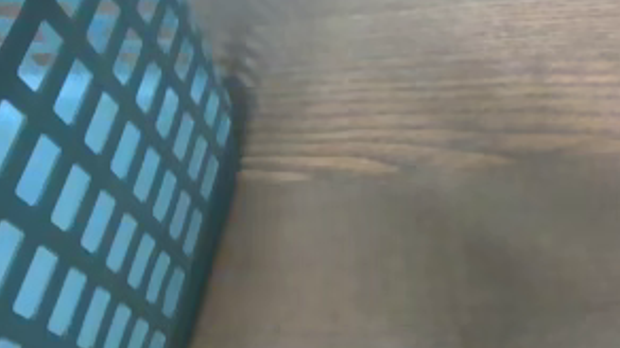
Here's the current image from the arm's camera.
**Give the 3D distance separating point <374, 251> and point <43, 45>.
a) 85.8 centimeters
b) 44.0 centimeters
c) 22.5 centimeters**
c

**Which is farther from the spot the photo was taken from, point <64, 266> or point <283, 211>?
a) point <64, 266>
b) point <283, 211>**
b

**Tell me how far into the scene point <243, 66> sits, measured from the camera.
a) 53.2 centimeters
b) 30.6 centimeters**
a

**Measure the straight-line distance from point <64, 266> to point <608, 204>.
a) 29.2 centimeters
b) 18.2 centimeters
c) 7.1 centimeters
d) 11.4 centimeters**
a

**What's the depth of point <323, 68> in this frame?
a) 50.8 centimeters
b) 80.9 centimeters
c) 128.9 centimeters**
a

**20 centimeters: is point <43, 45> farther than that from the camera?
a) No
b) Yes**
b

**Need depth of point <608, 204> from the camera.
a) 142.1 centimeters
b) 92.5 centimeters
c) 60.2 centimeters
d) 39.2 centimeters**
d

